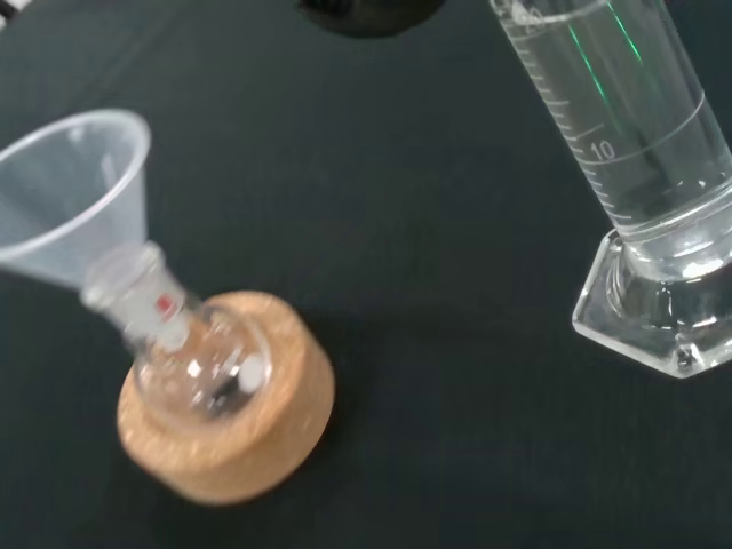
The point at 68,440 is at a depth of 31.4 cm.
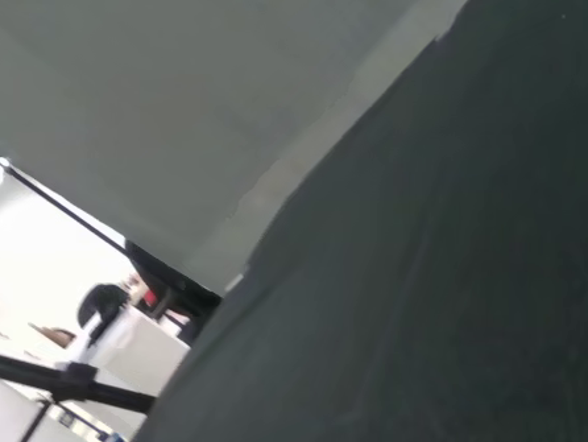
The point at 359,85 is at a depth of 183.7 cm.
